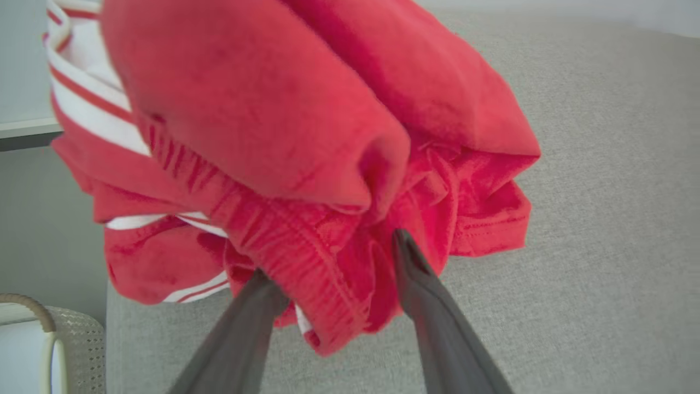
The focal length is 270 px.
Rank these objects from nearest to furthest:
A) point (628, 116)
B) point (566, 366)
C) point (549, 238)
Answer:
point (566, 366)
point (549, 238)
point (628, 116)

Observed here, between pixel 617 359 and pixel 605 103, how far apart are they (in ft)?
0.626

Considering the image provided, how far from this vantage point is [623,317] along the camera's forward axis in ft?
0.478

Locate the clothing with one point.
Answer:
(306, 137)

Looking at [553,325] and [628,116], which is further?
[628,116]

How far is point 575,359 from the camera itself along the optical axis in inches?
5.39

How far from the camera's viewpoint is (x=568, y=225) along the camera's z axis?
0.163 metres

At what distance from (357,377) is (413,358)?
30mm

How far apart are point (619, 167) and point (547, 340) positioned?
0.452 feet

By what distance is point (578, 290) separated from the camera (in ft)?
0.490

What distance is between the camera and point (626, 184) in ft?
0.573

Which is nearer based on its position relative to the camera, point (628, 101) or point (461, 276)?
point (461, 276)

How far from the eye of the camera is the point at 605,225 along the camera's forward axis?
0.536ft

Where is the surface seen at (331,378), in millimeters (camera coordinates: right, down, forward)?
(-8, 82, 135)

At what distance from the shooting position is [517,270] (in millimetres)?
153

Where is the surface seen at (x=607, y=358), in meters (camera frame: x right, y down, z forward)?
(0.143, 0.077, 0.138)

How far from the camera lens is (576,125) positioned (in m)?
0.192

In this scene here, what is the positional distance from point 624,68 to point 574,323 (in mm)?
245
